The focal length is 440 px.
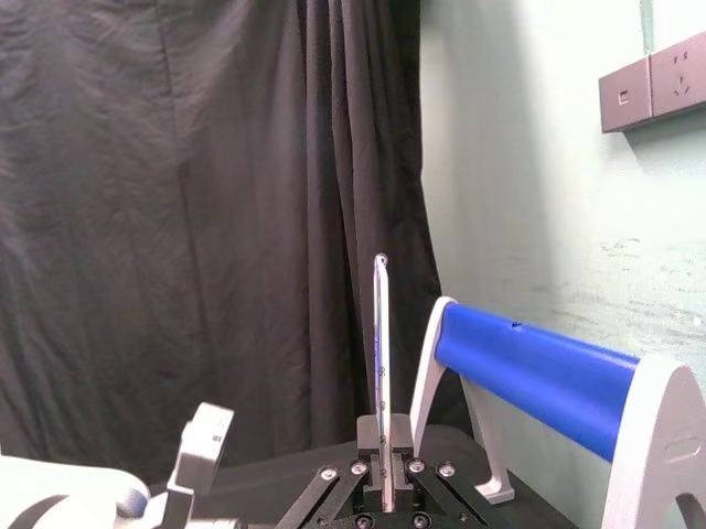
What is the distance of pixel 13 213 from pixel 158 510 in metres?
1.306

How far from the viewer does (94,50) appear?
1190 mm

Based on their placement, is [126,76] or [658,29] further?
[126,76]

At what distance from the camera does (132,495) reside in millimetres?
369

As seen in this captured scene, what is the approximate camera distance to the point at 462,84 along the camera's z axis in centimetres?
112.9

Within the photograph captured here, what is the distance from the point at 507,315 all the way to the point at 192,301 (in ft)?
2.770

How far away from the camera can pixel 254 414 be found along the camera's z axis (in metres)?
1.211

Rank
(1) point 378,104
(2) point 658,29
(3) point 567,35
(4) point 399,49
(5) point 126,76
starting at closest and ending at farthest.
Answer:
(2) point 658,29 < (3) point 567,35 < (1) point 378,104 < (4) point 399,49 < (5) point 126,76

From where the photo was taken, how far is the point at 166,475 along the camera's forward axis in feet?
4.137

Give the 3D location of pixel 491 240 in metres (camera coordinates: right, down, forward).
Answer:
(0.337, -0.078, 1.091)

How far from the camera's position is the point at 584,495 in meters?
0.878

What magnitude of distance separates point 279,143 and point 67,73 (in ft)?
2.118

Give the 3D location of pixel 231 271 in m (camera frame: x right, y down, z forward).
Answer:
(-0.348, 0.000, 1.197)

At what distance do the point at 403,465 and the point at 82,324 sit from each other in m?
1.378

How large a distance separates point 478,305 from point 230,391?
2.401 ft

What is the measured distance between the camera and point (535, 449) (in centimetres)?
101.7

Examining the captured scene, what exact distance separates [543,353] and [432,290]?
2.380ft

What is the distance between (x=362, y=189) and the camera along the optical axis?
916 mm

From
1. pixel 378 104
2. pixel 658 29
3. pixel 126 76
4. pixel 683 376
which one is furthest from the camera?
pixel 126 76

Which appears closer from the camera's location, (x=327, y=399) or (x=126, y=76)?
(x=327, y=399)

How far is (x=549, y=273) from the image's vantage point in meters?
0.897

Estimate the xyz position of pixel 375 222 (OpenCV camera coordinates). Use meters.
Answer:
(0.038, -0.104, 0.915)

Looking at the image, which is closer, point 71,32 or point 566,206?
point 566,206
